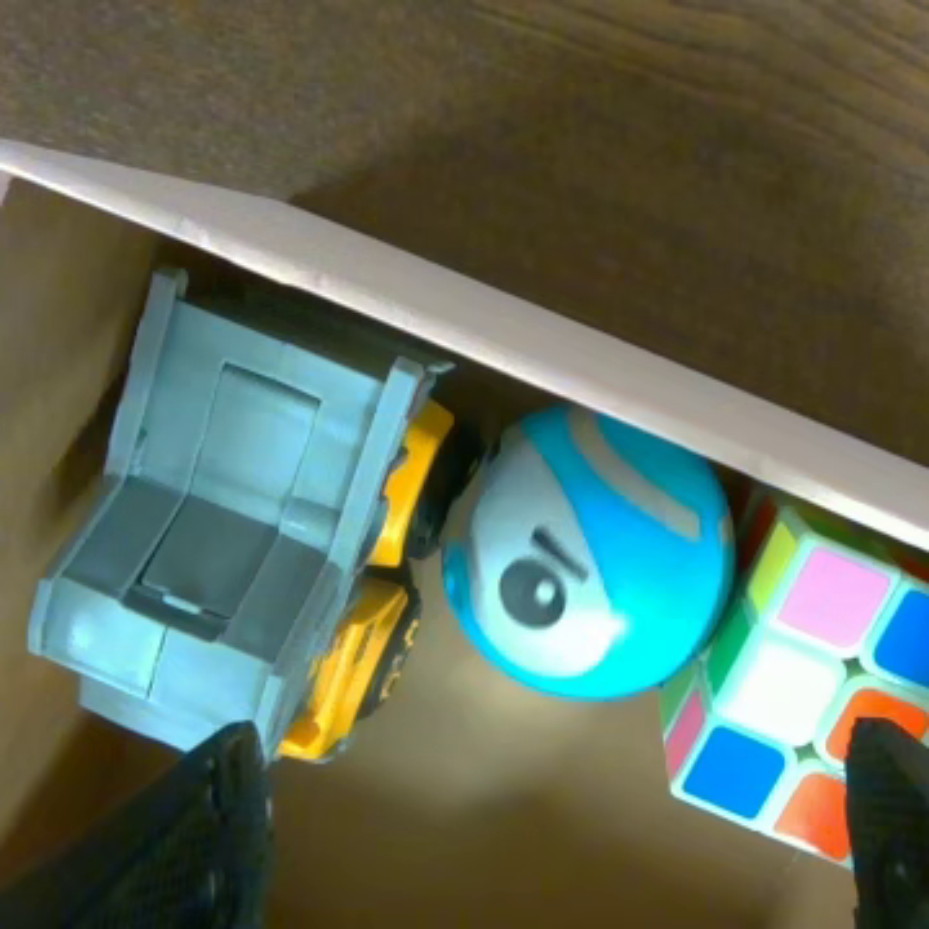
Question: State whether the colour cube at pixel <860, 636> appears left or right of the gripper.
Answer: right

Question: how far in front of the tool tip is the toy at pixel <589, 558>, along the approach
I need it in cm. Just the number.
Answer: 5.8

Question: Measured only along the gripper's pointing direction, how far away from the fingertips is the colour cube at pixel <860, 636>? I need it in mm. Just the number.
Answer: 50

